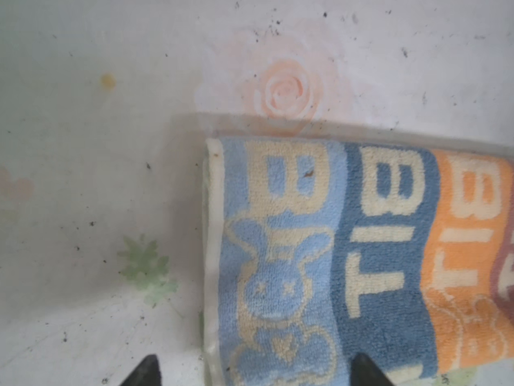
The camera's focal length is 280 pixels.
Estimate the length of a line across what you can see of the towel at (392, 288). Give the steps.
Real size ≈ 12.2 cm
Opposite edges: (383, 145), (399, 381)
Apparent size = √((399 − 383)² + (381 − 145)²) = 237 px
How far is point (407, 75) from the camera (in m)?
0.17
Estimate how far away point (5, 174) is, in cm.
11.6
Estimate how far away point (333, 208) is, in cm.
14.3
